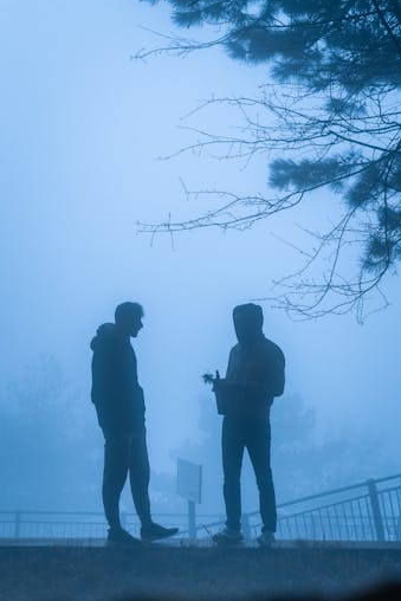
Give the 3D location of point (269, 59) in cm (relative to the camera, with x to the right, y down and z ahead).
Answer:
(62, -219, 899)

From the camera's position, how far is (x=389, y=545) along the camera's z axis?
739 centimetres

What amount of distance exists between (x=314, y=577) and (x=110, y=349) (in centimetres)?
241

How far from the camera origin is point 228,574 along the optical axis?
6.89 meters

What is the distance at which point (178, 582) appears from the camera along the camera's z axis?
22.5ft

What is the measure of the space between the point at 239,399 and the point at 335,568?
161 cm

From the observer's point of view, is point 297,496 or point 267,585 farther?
point 297,496

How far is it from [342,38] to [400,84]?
716mm

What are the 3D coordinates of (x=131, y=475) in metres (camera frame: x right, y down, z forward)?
(-0.56, 1.43, 8.04)

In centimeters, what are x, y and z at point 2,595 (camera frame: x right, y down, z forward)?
(-133, 199, 660)

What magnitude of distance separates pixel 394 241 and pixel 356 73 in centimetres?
147

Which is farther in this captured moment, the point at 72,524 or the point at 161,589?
the point at 72,524

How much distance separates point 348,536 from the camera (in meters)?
17.5

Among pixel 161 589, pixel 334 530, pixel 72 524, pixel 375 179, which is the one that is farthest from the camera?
pixel 72 524

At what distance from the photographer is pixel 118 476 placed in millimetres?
7856

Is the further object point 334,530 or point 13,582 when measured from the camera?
point 334,530

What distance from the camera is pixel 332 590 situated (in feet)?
20.5

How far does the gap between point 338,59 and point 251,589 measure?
399 cm

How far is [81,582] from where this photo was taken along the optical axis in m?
6.71

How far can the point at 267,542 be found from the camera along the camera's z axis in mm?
7389

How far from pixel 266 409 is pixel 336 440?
62.6 metres

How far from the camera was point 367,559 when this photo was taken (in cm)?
702

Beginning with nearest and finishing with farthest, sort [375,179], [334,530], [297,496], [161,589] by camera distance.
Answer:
[161,589]
[375,179]
[334,530]
[297,496]
